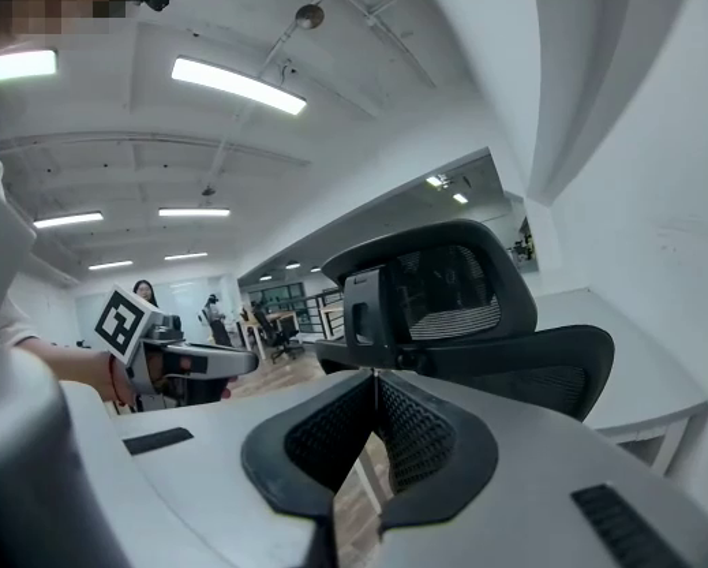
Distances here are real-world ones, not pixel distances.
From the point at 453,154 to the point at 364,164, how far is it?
134.6 centimetres

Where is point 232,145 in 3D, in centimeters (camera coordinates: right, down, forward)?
(-198.2, -212.5, 262.9)

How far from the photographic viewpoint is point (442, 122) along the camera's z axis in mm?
2005

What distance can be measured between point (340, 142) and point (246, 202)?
9.198ft

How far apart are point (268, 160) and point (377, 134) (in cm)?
204.7

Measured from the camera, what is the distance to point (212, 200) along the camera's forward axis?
12.997 ft

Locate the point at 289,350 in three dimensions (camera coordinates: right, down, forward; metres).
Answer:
(-1.216, 1.255, 3.809)

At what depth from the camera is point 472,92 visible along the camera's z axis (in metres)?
1.662

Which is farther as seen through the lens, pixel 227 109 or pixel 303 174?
pixel 303 174

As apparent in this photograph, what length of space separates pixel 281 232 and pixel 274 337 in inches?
85.35

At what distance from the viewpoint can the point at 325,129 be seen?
278.4cm

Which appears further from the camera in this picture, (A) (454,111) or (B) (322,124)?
(B) (322,124)

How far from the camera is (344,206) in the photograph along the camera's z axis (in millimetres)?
3198

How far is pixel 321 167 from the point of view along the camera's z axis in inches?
133.01

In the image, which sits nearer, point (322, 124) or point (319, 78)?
point (319, 78)

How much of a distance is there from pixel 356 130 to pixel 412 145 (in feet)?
3.601

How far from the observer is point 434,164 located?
2.200 m

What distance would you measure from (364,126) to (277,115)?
134.2 centimetres

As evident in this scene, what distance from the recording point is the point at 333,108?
7.837 ft

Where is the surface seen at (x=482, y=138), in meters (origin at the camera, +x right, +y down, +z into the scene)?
(1.470, -1.682, 1.772)

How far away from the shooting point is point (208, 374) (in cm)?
19.1
